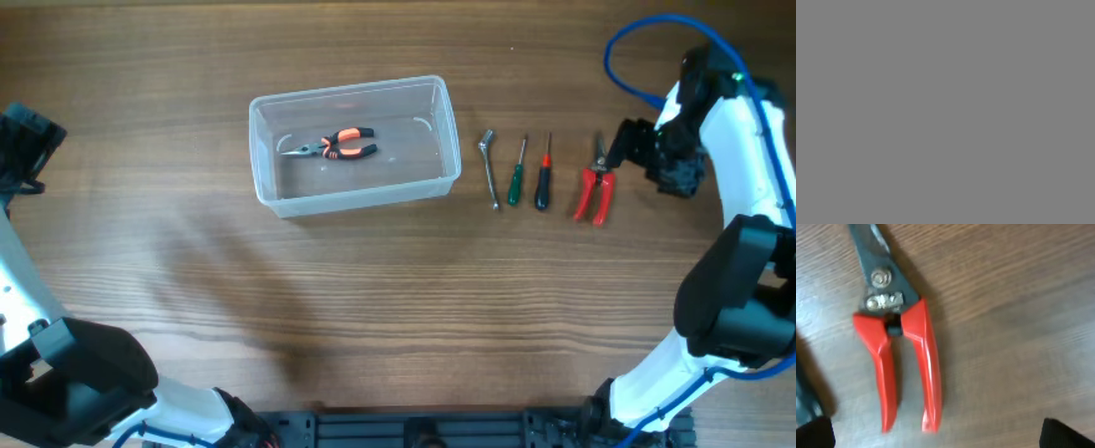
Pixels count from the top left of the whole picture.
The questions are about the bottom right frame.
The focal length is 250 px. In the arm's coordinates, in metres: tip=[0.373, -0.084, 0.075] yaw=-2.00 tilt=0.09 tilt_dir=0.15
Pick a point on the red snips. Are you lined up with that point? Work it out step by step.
Red snips: pixel (876, 342)
Spot straight below the gripper: (943, 343)
Offset right in the picture ≈ -0.043 m
Offset up in the picture ≈ 0.006 m
Picture right, in the arm's axes = (cos(yaw), sin(yaw)) = (cos(-2.00), sin(-2.00)) = (-0.416, -0.909)
Picture up, in the arm's axes = (-sin(yaw), cos(yaw)) = (0.909, -0.416)
Move = offset right × picture right + offset up × picture up = -0.043 × (-0.416, -0.909) + 0.006 × (0.909, -0.416) = (0.023, 0.037) m
New position = tip + move = (0.373, -0.084) + (0.023, 0.037) = (0.396, -0.047) m
Length of the move = √(0.023² + 0.037²) = 0.044 m
Lined up (within 0.02 m)? 0.044 ≥ 0.02, so no
